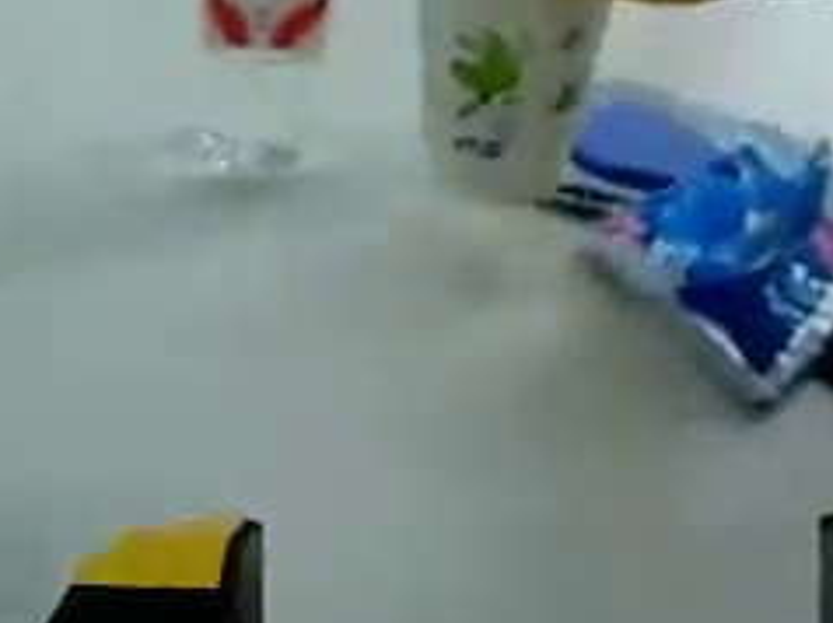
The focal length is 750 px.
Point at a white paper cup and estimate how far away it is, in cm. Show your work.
Location: (509, 40)
Endpoints: (421, 78), (589, 78)
Span in pixels = 589 - 421 = 168 px
Real span ~ 5.9 cm
Depth = focal length * real span / span in pixels = 750 * 5.9 / 168 = 26.3 cm
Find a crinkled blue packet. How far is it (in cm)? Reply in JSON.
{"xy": [768, 250], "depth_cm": 30.8}
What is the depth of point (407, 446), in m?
0.225
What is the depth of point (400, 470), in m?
0.217
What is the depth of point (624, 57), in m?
0.522
